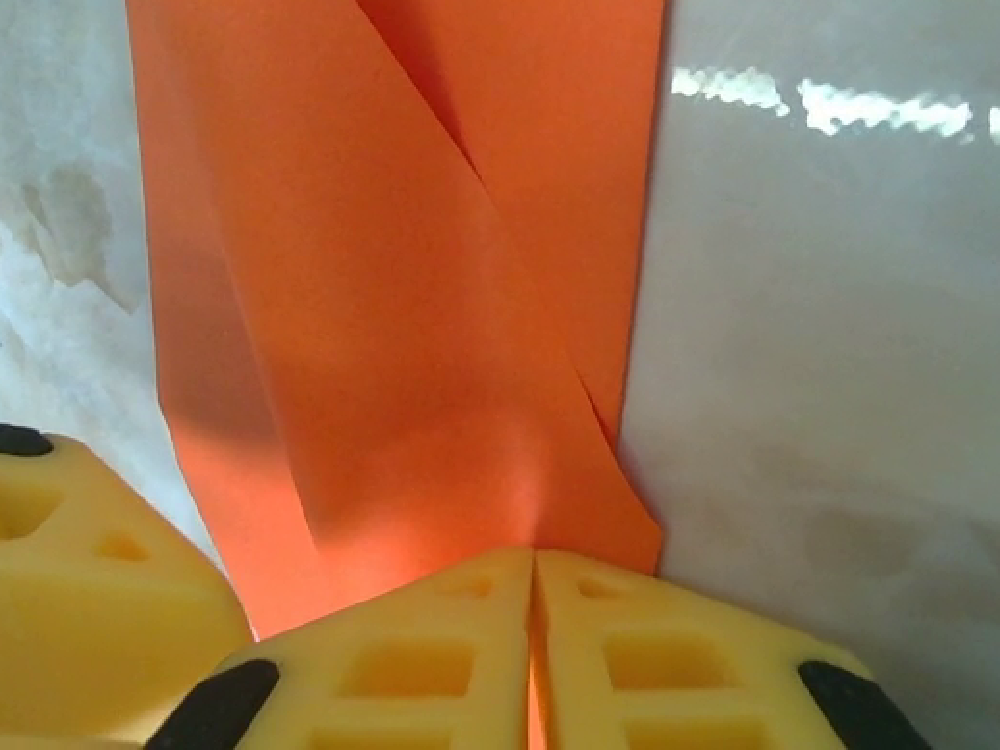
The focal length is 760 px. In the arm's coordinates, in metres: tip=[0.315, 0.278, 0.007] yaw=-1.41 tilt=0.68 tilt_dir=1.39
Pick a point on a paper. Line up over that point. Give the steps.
Paper: at (421, 268)
Spot straight below the gripper: (543, 581)
Gap right in the picture: about -0.012 m
Gap up in the picture: about 0.038 m
Picture right, in the arm's axes = (cos(yaw), sin(yaw)) = (cos(-1.41), sin(-1.41)) = (0.160, -0.987)
Picture up, in the arm's axes = (-sin(yaw), cos(yaw)) = (0.987, 0.160)
Move = gap right * picture right + gap up * picture up = -0.012 * (0.160, -0.987) + 0.038 * (0.987, 0.160) = (0.036, 0.018) m
Goal = tip + move = (0.315, 0.278) + (0.036, 0.018) = (0.351, 0.296) m
Length of the move = sqrt(0.036^2 + 0.018^2) = 0.040 m
Lined up already (within 0.02 m)? 0.040 >= 0.02, so no
